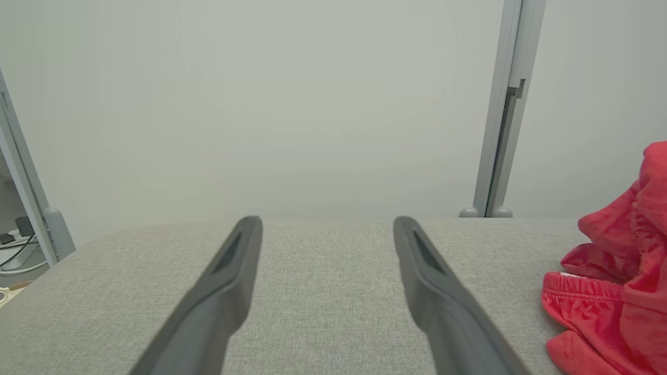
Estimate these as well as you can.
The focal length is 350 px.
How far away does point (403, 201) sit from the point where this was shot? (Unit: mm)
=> 729 mm
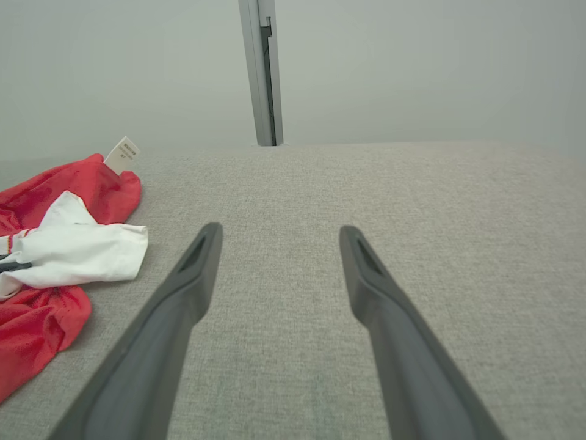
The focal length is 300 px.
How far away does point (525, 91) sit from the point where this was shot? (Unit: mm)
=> 588 mm
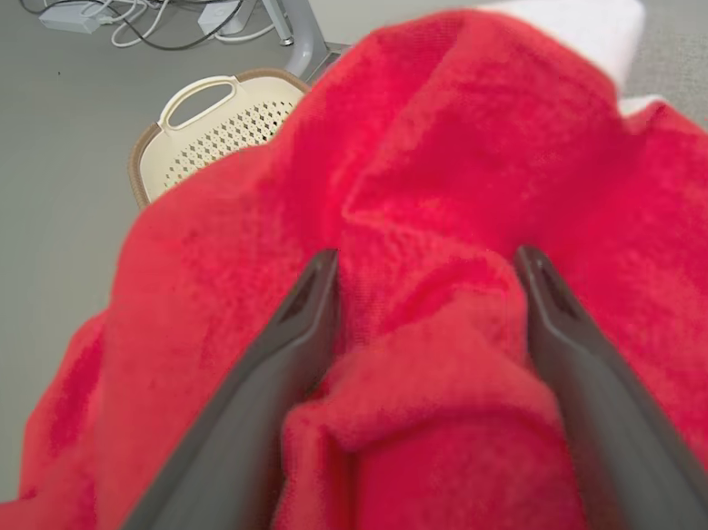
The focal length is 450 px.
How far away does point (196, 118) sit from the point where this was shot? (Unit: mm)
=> 631 mm
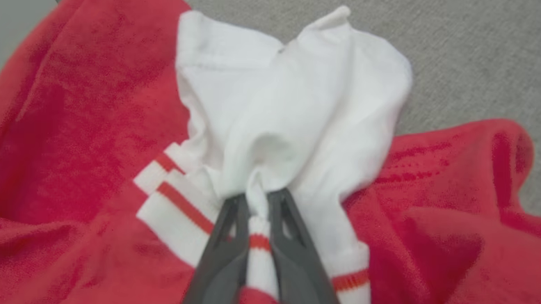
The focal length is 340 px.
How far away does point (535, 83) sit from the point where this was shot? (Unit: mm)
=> 124 mm
